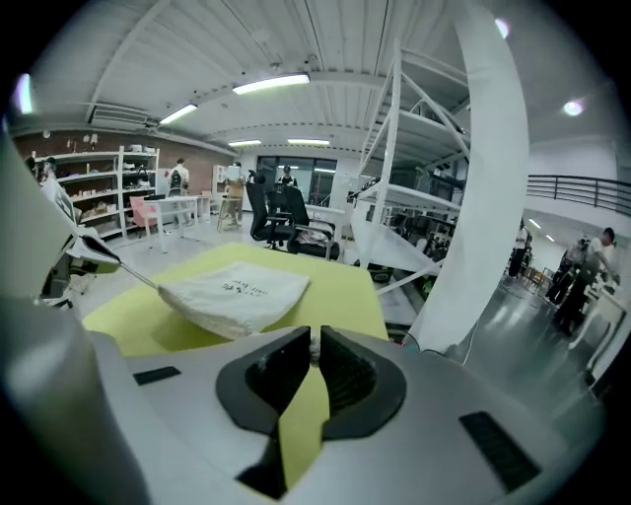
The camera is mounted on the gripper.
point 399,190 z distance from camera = 0.65 m.
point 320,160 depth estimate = 4.65 m.
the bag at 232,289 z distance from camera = 0.31 m.
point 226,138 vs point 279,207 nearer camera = Point 279,207.
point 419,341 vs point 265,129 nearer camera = Point 419,341.
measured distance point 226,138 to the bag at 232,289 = 5.86 m.
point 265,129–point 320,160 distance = 2.05 m.
